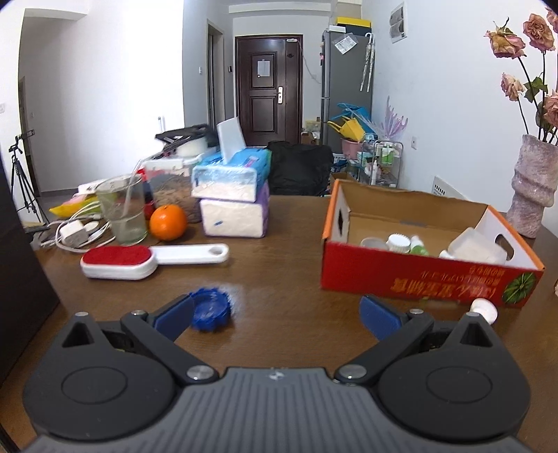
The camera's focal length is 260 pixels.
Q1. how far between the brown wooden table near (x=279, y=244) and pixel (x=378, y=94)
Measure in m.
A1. roughly 2.651m

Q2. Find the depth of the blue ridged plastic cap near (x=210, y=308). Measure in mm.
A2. roughly 281mm

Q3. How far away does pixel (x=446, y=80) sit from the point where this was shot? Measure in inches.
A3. roughly 43.1in

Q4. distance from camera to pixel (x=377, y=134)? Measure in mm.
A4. roughly 2062mm

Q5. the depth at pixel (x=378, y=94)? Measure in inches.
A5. roughly 92.0in

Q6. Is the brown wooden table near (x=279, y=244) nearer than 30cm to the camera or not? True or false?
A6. false

